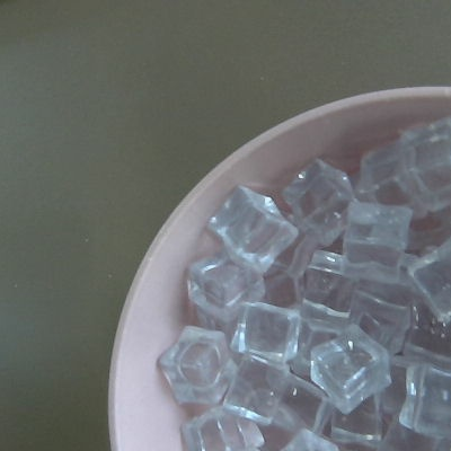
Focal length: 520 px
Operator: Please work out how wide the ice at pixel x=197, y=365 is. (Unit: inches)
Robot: I'd put it at 1.2 inches.
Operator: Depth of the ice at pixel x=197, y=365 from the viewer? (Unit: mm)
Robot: 214 millimeters or so.
